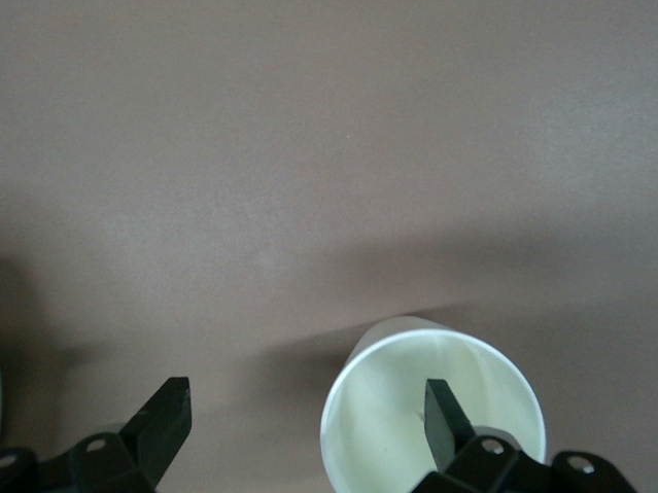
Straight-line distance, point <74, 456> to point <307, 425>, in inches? 5.5
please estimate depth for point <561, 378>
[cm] 21.1
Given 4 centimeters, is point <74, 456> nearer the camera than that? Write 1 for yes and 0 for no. 0
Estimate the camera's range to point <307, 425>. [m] 0.221
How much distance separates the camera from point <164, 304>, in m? 0.227
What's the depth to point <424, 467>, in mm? 177
